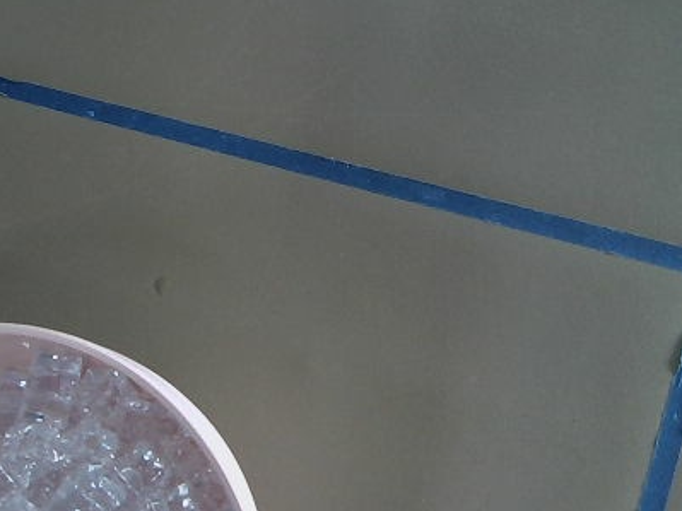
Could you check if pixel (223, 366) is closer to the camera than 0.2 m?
No
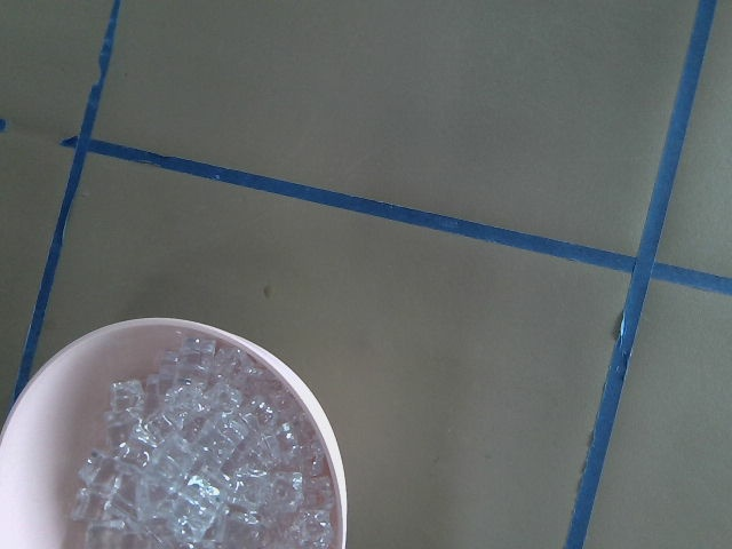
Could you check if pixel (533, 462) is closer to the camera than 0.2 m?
No
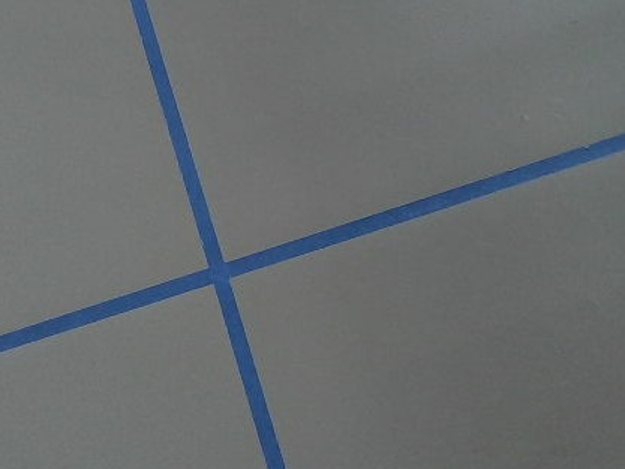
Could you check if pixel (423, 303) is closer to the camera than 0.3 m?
No
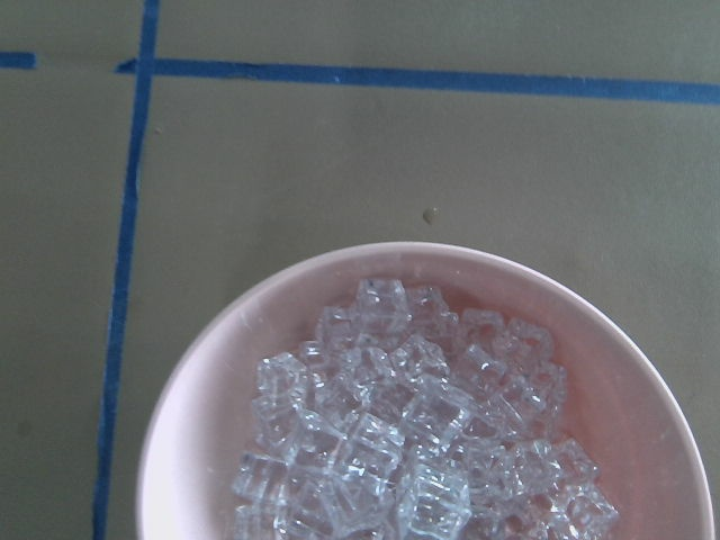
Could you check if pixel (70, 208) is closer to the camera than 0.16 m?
No
